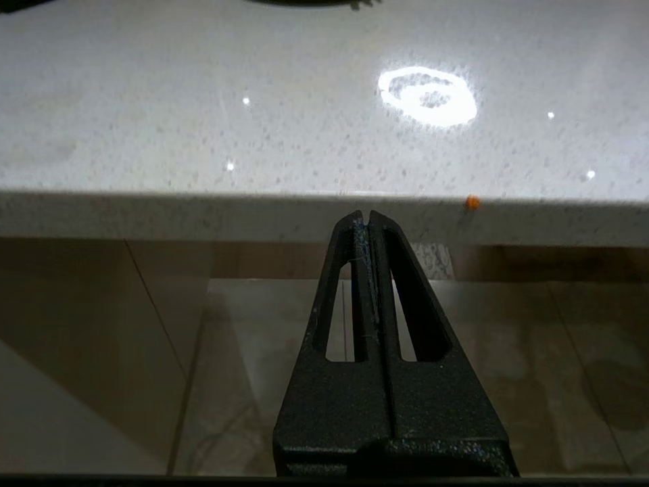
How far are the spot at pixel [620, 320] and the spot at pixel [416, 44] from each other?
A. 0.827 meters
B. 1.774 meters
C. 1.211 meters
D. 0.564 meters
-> C
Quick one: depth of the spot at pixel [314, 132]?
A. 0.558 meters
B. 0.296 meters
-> B
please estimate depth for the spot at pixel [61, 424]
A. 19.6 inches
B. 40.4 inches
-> A
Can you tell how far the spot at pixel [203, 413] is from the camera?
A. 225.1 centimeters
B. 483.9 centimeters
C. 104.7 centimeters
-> C
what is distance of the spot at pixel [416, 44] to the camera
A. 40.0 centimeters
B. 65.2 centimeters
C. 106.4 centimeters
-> A
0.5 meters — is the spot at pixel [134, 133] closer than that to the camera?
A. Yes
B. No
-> A
